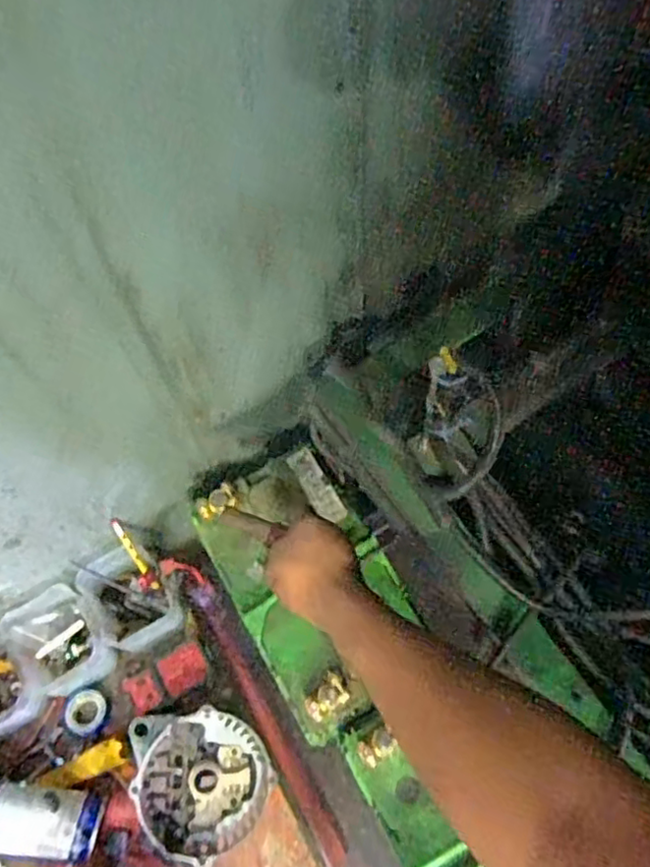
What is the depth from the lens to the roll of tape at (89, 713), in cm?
76.7
